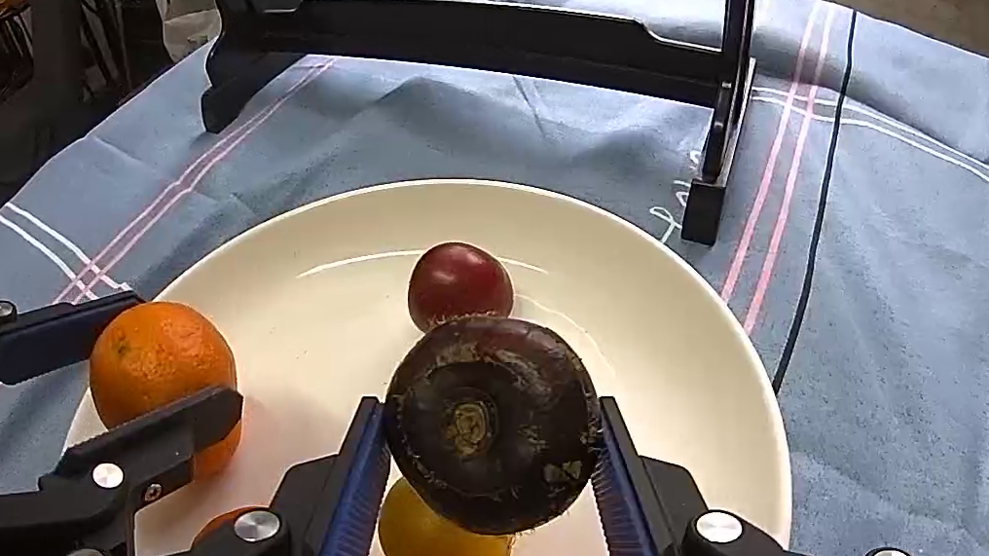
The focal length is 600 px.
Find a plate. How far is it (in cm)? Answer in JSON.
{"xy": [682, 340], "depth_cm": 19.8}
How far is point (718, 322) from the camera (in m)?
0.190
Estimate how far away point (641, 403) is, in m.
0.200
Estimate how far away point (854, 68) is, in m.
0.340
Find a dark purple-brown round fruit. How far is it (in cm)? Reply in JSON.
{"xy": [493, 423], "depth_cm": 10.5}
